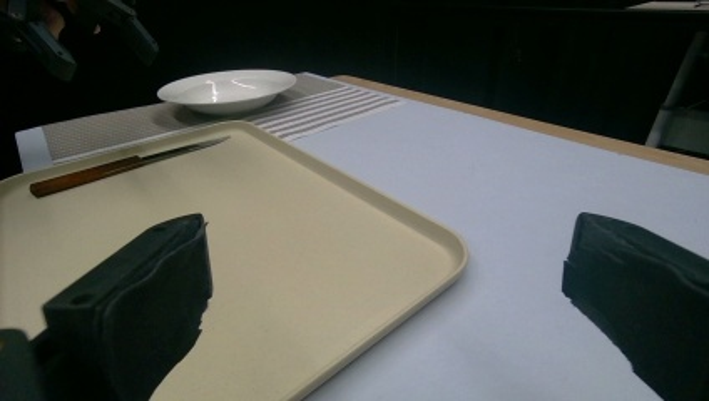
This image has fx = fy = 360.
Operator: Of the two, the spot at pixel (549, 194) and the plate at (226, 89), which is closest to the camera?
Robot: The spot at pixel (549, 194)
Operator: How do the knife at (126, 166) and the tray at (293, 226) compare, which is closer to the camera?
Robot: The tray
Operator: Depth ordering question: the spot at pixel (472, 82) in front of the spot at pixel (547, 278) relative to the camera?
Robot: No
